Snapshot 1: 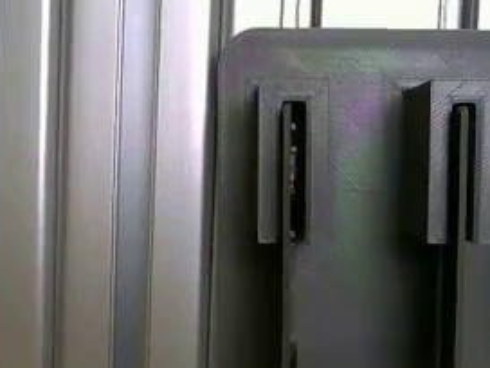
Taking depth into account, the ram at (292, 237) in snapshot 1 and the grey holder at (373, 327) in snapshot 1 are 0.035 metres apart.
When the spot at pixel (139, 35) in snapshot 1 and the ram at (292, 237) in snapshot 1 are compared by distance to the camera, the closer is the ram at (292, 237) in snapshot 1.
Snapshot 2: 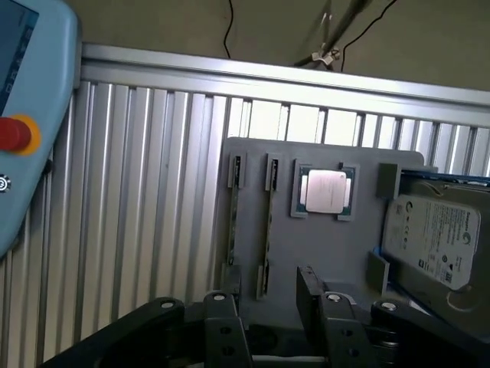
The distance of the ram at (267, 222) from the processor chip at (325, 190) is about 0.065 metres.
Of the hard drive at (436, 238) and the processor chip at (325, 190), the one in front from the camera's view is the hard drive.
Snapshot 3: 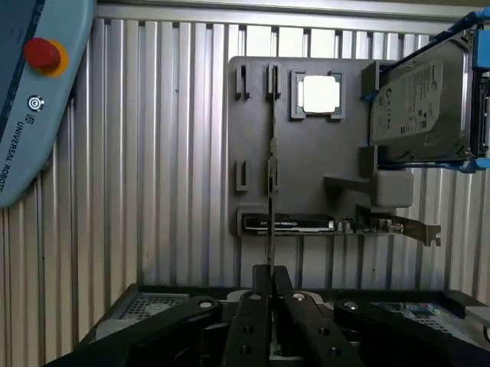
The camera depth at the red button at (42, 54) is 0.291 metres.
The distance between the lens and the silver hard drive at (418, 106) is 0.272 metres.
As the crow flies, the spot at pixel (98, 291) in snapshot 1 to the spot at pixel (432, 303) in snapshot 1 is 0.085 metres.
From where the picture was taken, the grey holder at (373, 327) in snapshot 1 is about 0.174 metres away.
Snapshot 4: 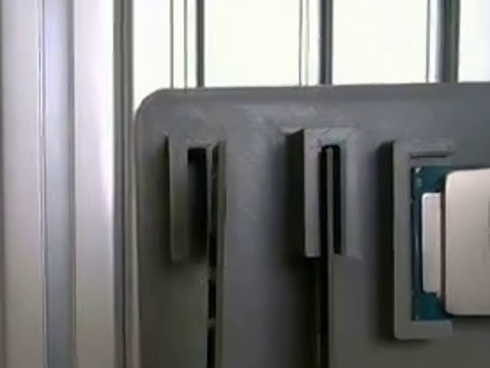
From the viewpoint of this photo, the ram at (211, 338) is 0.207 metres away.
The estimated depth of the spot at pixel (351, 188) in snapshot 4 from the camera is 0.211 metres.
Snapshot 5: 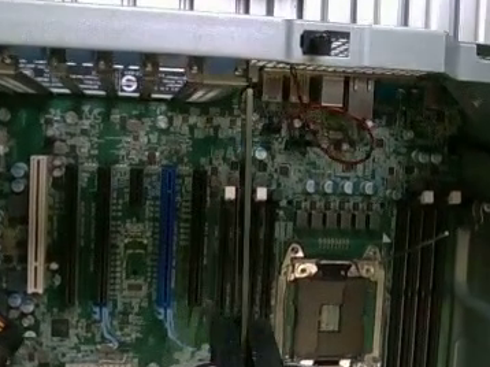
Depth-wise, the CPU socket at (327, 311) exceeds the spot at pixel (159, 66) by 0.145 metres.
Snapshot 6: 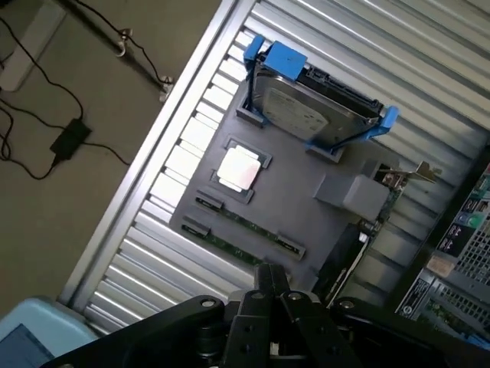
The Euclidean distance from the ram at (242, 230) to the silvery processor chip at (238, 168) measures 0.077 metres.
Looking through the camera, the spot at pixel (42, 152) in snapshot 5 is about 0.336 metres away.
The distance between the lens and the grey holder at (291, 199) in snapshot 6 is 0.368 metres.
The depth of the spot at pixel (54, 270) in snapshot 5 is 0.340 metres.
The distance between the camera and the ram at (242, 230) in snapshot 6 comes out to 0.370 metres.
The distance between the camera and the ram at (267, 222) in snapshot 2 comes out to 0.302 metres.
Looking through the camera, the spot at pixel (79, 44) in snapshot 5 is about 0.193 metres away.
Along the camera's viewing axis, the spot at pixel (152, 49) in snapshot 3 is 0.358 metres out.
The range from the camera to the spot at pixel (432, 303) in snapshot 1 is 0.173 metres.
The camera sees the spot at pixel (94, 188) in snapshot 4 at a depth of 0.212 metres.
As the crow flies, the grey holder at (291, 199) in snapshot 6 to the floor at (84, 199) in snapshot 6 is 1.142 metres.
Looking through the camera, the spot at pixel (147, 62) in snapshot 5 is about 0.228 metres away.
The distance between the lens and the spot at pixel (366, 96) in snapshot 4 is 0.216 metres.
